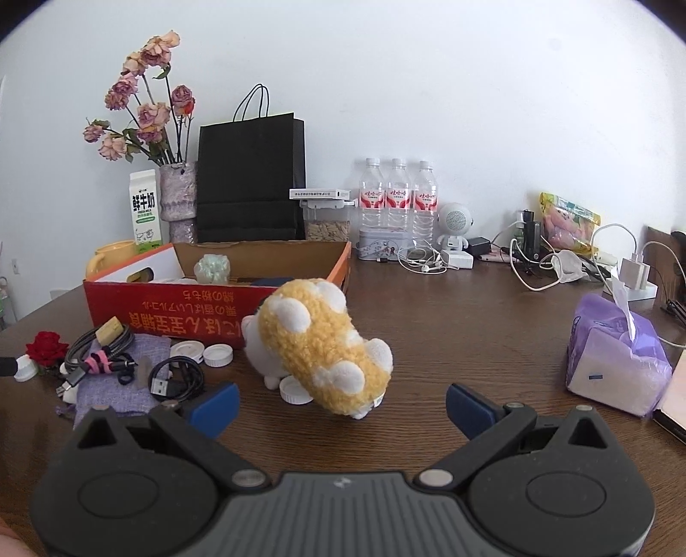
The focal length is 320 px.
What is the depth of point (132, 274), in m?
0.41
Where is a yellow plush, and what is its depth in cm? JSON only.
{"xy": [320, 339], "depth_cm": 19.6}
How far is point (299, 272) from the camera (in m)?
0.51
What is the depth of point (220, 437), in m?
0.20
